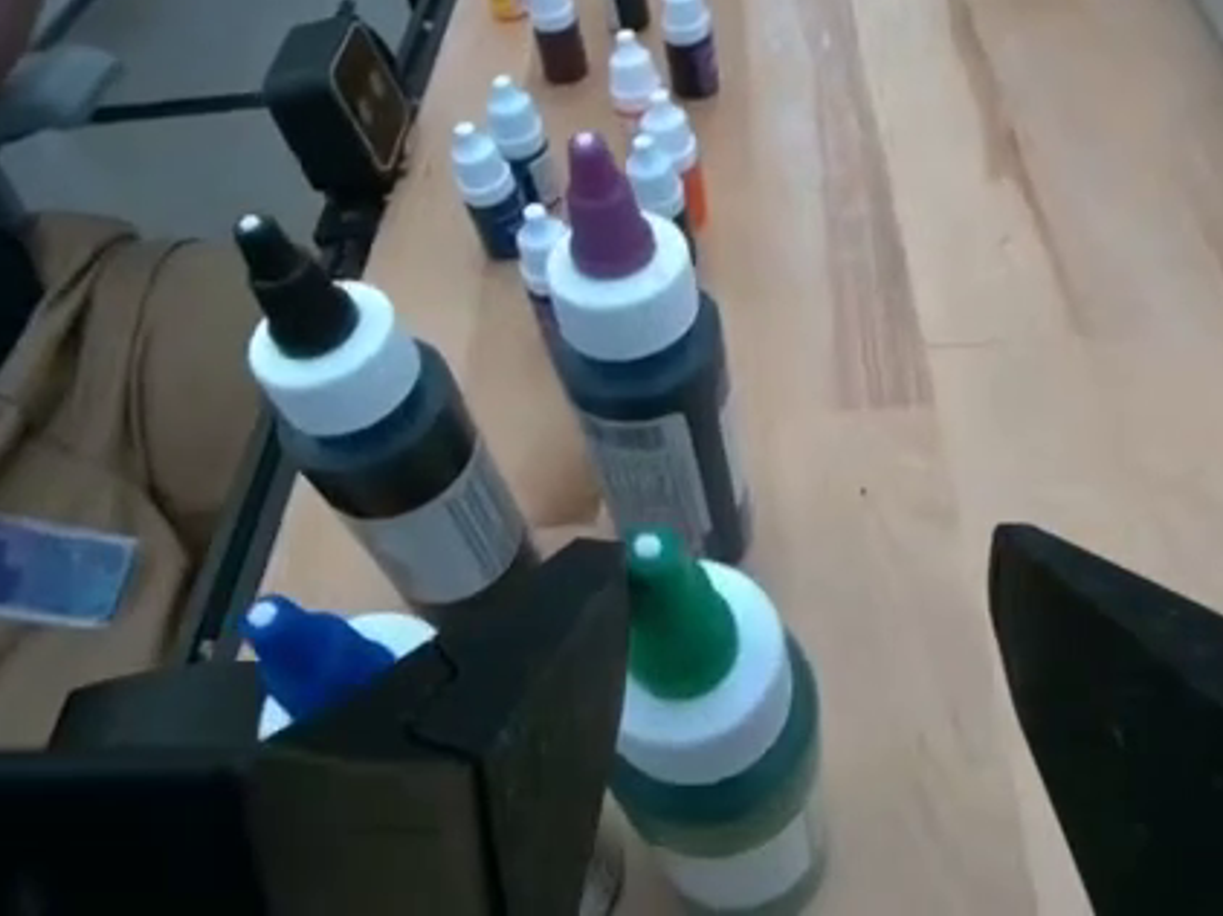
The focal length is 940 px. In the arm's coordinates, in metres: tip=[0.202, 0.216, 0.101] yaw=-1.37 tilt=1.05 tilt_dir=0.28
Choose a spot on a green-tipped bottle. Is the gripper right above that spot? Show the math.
Green-tipped bottle: pixel (705, 726)
Where the gripper would land: (849, 827)
Gap right in the picture ≈ -0.016 m
Gap up in the picture ≈ -0.011 m (measured parallel to the ground, though from here the point appears above the landing spot)
Picture right, in the arm's axes = (cos(yaw), sin(yaw)) = (cos(-1.37), sin(-1.37)) = (0.199, -0.980)
Picture up, in the arm's axes = (-sin(yaw), cos(yaw)) = (0.980, 0.199)
Move = gap right × picture right + gap up × picture up = -0.016 × (0.199, -0.980) + (-0.011) × (0.980, 0.199) = (-0.014, 0.013) m
Goal = tip + move = (0.202, 0.216) + (-0.014, 0.013) = (0.188, 0.229) m
Distance to move = √((-0.014)² + 0.013²) = 0.019 m
Lined up (within 0.02 m)? 0.019 < 0.02, so yes
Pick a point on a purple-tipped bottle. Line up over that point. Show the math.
Purple-tipped bottle: pixel (647, 395)
Where the gripper would land: (849, 827)
Gap right in the picture ≈ -0.031 m
Gap up in the picture ≈ 0.059 m
Picture right, in the arm's axes = (cos(yaw), sin(yaw)) = (cos(-1.37), sin(-1.37)) = (0.199, -0.980)
Picture up, in the arm's axes = (-sin(yaw), cos(yaw)) = (0.980, 0.199)
Move = gap right × picture right + gap up × picture up = -0.031 × (0.199, -0.980) + 0.059 × (0.980, 0.199) = (0.052, 0.042) m
Goal = tip + move = (0.202, 0.216) + (0.052, 0.042) = (0.254, 0.258) m
Distance to move = √(0.052² + 0.042²) = 0.067 m
Lined up before moving (within 0.02 m)? 0.067 ≥ 0.02, so no
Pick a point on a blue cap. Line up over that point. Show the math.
Blue cap: pixel (328, 653)
Where the gripper would land: (849, 827)
Gap right in the picture ≈ -0.057 m
Gap up in the picture ≈ -0.009 m (measured parallel to the ground, though from here the point appears above the landing spot)
Picture right, in the arm's axes = (cos(yaw), sin(yaw)) = (cos(-1.37), sin(-1.37)) = (0.199, -0.980)
Picture up, in the arm's axes = (-sin(yaw), cos(yaw)) = (0.980, 0.199)
Move = gap right × picture right + gap up × picture up = -0.057 × (0.199, -0.980) + (-0.009) × (0.980, 0.199) = (-0.020, 0.054) m
Goal = tip + move = (0.202, 0.216) + (-0.020, 0.054) = (0.182, 0.270) m
Distance to move = √((-0.020)² + 0.054²) = 0.058 m
Lined up before moving (within 0.02 m)? 0.058 ≥ 0.02, so no
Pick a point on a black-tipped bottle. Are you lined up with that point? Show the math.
Black-tipped bottle: pixel (386, 439)
Where the gripper would land: (849, 827)
Gap right in the picture ≈ -0.079 m
Gap up in the picture ≈ 0.052 m
Picture right, in the arm's axes = (cos(yaw), sin(yaw)) = (cos(-1.37), sin(-1.37)) = (0.199, -0.980)
Picture up, in the arm's axes = (-sin(yaw), cos(yaw)) = (0.980, 0.199)
Move = gap right × picture right + gap up × picture up = -0.079 × (0.199, -0.980) + 0.052 × (0.980, 0.199) = (0.035, 0.088) m
Goal = tip + move = (0.202, 0.216) + (0.035, 0.088) = (0.237, 0.304) m
Distance to move = √(0.035² + 0.088²) = 0.095 m
Lined up (within 0.02 m)? 0.095 ≥ 0.02, so no
